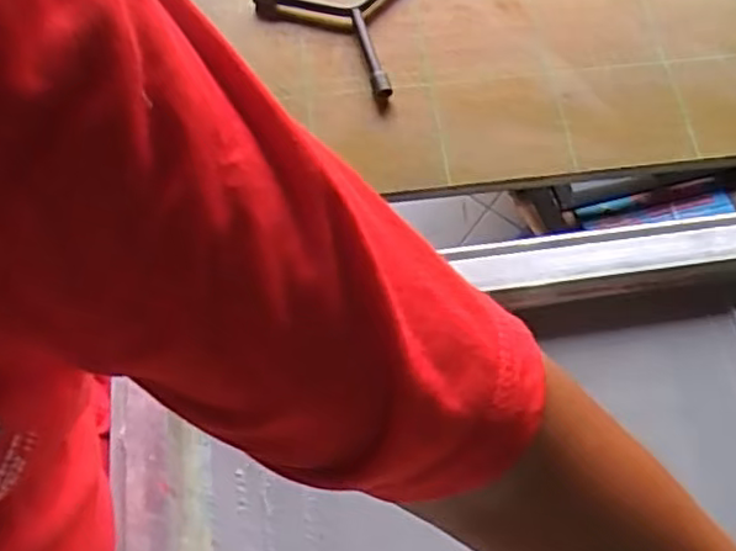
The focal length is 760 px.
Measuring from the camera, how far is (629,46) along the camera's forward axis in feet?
2.043

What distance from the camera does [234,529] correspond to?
0.493m

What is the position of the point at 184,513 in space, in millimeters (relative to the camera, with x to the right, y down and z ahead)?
(-113, 146, 496)

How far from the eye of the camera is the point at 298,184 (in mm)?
215

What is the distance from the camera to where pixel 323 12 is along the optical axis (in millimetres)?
634

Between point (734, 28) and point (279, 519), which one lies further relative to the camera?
point (734, 28)

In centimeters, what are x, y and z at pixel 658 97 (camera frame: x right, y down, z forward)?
(24.1, -14.7, 61.0)

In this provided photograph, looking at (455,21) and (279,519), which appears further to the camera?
(455,21)

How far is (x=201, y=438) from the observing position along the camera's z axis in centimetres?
51.0

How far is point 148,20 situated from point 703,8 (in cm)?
60.0

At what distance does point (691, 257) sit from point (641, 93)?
0.520 feet

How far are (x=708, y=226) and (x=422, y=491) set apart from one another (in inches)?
15.05

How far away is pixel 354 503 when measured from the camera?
0.493 meters

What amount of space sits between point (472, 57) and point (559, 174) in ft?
0.415

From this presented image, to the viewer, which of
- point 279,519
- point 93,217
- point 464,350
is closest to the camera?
point 93,217

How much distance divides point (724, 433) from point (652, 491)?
280mm

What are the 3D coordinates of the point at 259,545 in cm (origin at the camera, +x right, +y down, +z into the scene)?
(-6.6, 16.4, 49.0)

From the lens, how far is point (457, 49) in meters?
0.628

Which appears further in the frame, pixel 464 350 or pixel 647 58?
pixel 647 58

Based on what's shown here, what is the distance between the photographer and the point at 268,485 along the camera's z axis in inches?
19.68

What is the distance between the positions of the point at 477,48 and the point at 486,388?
17.70 inches

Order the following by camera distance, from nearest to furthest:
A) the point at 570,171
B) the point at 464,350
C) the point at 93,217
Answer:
the point at 93,217 < the point at 464,350 < the point at 570,171

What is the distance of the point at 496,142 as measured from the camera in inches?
23.17
